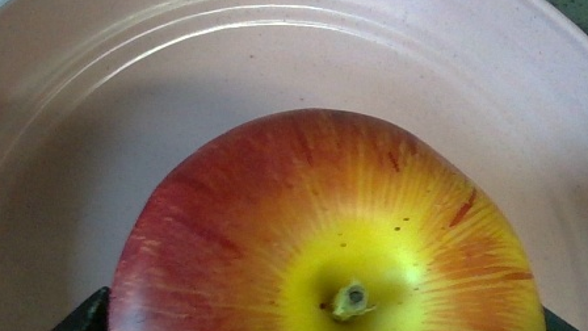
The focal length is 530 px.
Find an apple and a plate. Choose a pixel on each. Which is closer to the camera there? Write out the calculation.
Apple: pixel (327, 325), depth ≈ 7.1 cm
Plate: pixel (4, 184), depth ≈ 12.6 cm
Depths: 7.1 < 12.6
Answer: apple
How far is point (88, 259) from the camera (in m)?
0.131
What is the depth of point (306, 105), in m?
0.147
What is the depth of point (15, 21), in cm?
12.2
